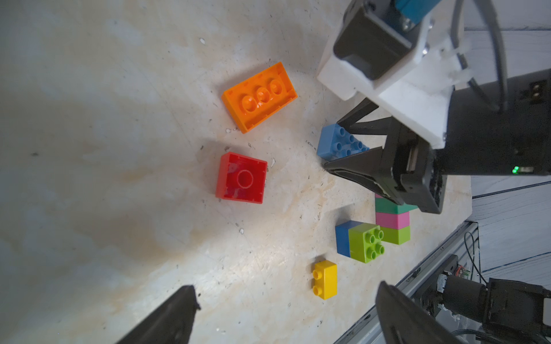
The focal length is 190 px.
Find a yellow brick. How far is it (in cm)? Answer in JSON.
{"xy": [324, 273], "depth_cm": 19.6}
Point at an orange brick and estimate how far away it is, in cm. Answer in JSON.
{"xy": [257, 97], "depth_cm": 15.6}
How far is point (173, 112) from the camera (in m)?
0.135
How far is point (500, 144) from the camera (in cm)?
10.5
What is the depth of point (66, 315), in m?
0.107
